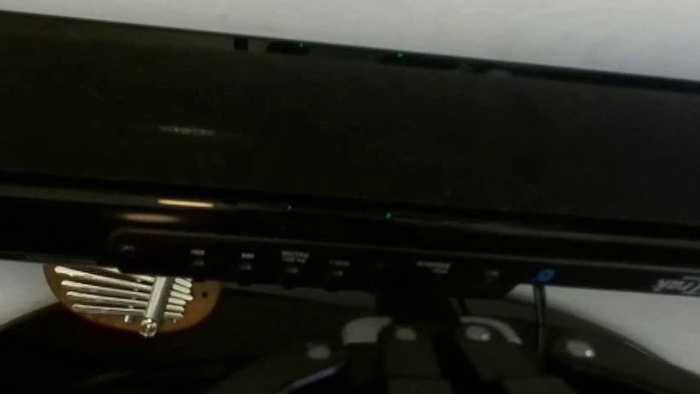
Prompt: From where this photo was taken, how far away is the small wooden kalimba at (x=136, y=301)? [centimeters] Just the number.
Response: 23.2

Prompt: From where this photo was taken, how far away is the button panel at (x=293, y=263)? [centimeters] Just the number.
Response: 17.0

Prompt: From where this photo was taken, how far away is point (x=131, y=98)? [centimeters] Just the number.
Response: 16.9

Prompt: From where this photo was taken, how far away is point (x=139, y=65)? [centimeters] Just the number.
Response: 17.4

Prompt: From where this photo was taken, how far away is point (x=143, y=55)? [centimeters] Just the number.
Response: 17.6

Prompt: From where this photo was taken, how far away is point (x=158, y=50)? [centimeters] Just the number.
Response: 17.8

